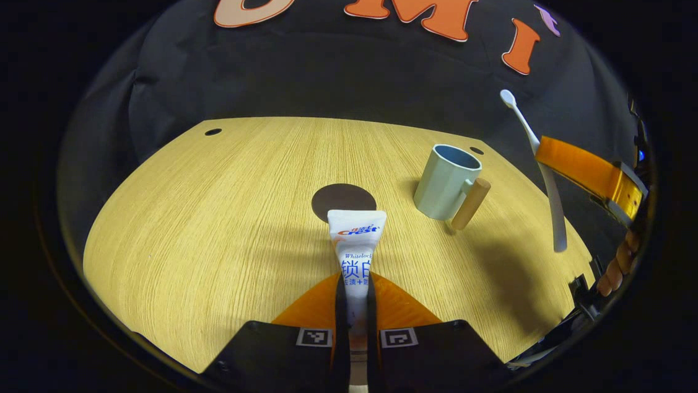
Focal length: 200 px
- additional distance the coaster located at (343, 201) beyond the toothpaste located at (355, 245): 0.170 metres
- lens-to-counter located at (206, 223) distance: 0.234 metres
- the cup located at (444, 181) observed depth: 0.243 metres
- camera range to point (196, 119): 0.577 metres
- shallower of point (409, 251) and point (215, 136): point (409, 251)
- closer to viewer point (482, 99) vs point (302, 234): point (302, 234)
- range to point (294, 235): 0.243 metres
